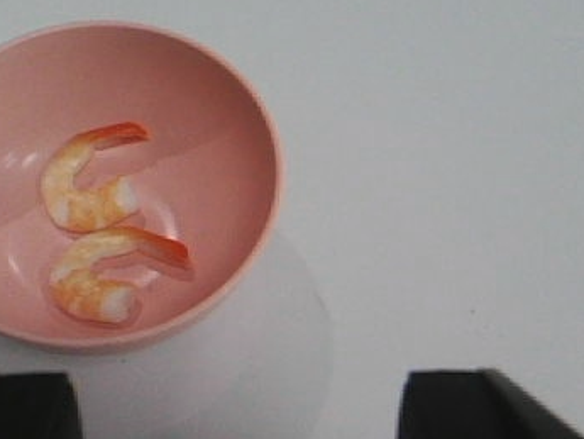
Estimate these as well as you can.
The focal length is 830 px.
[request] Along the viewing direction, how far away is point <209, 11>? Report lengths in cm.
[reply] Its depth is about 40.7 cm.
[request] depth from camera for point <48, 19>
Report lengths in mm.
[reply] That's 395 mm.
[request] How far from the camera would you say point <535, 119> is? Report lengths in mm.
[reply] Point <535, 119> sits about 392 mm away.
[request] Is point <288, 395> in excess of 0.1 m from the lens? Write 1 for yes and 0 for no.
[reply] 1
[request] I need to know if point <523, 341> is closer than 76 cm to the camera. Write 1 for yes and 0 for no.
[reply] 1
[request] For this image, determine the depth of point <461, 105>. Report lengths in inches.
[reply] The camera is 15.4 in from point <461, 105>.
